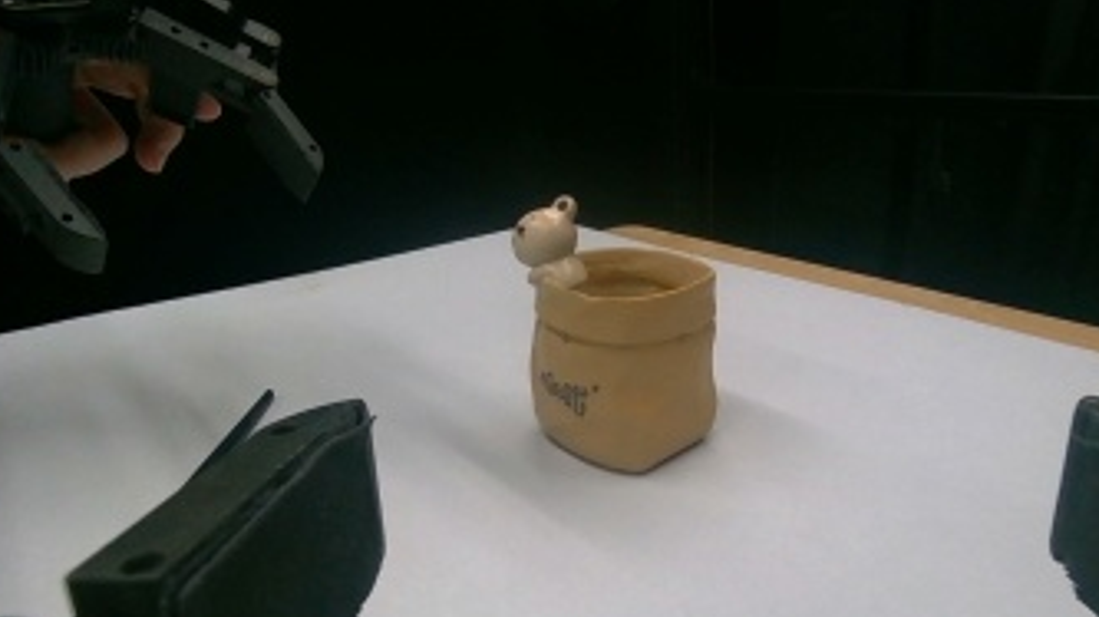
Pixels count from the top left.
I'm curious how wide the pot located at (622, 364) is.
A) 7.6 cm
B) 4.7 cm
A
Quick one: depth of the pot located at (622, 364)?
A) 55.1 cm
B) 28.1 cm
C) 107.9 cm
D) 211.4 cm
B
